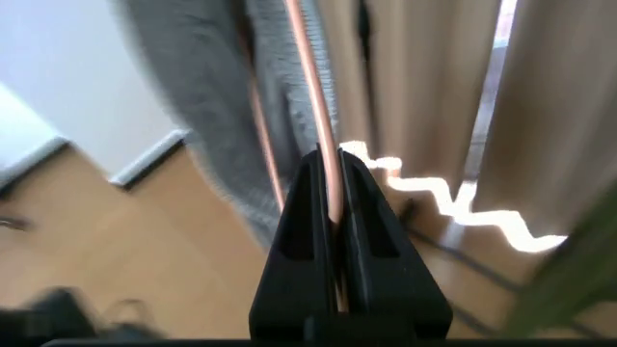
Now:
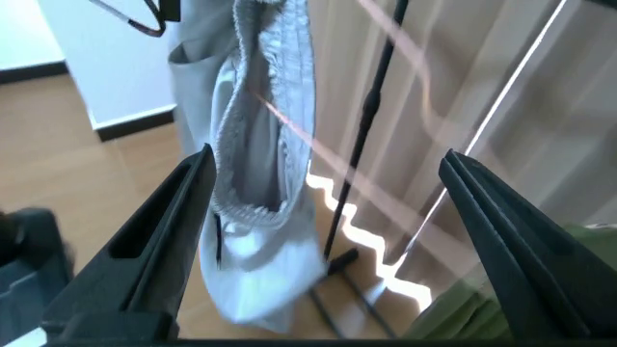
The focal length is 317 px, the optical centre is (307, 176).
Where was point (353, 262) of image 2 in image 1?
[413, 217]
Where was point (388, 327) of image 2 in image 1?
[480, 264]
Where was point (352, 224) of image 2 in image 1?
[398, 174]
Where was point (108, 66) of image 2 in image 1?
[103, 122]
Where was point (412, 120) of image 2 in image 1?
[418, 30]
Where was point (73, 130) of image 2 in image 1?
[102, 195]
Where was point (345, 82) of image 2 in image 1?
[328, 26]
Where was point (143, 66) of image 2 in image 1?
[133, 107]
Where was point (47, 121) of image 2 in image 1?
[77, 196]
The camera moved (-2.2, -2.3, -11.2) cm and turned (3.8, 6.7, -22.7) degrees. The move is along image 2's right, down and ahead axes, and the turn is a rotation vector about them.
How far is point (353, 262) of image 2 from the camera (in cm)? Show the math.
In image 1: (413, 217)
Lens distortion: small
With the camera's turn undone = (413, 217) rotated by (-3.8, -6.7, 22.7) degrees = (348, 267)
Disparity in x = 348 − 353 = -5 px, too small to triangulate
Depth ≈ 126.8 cm
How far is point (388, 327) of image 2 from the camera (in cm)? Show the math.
In image 1: (480, 264)
Lens distortion: small
With the camera's turn undone = (480, 264) rotated by (-3.8, -6.7, 22.7) degrees = (390, 334)
Disparity in y = 334 − 327 = 7 px, too small to triangulate
Depth ≈ 111.2 cm
